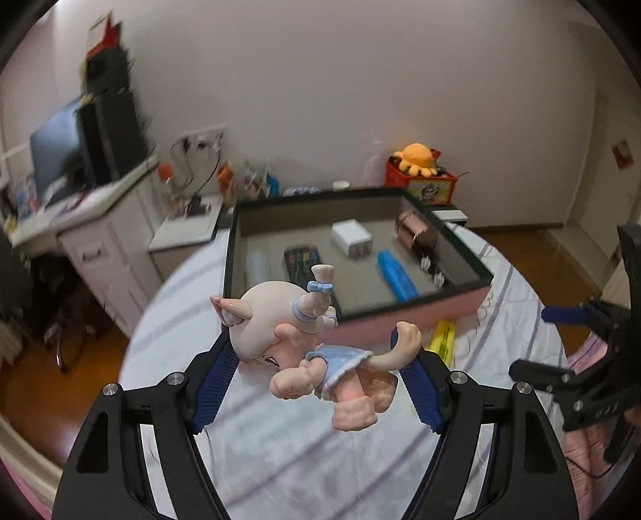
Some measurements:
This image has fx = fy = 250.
Could you tell me whether the white charger would fit into a gap 12 cm wide? Answer yes or no.
Yes.
Find the real distance, not the image one, between the pale doll figurine near (361, 391) and the blue highlighter near (390, 268). Answer in cm.
22.9 cm.
Identify the one closer to the camera: the pale doll figurine or the white charger.
The pale doll figurine.
